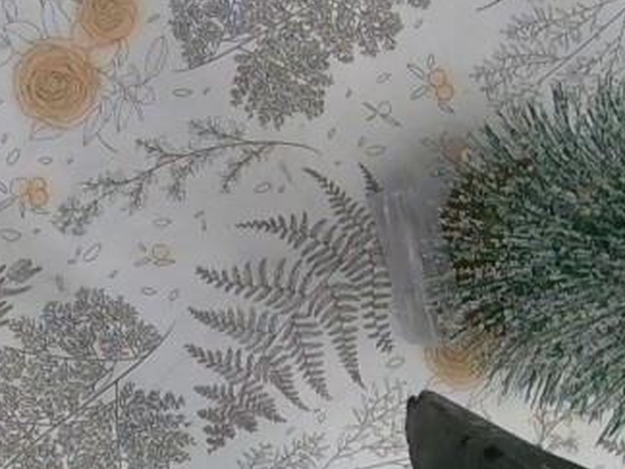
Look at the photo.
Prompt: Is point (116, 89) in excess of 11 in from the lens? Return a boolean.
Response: true

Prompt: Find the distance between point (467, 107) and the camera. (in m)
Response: About 0.401 m.

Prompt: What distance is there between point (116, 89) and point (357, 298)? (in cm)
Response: My estimate is 15.4 cm.

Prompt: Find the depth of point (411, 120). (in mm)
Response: Approximately 392 mm.

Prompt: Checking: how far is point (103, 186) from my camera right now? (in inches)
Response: Maybe 13.7 in.

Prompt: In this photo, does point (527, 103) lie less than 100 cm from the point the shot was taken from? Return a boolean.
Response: true

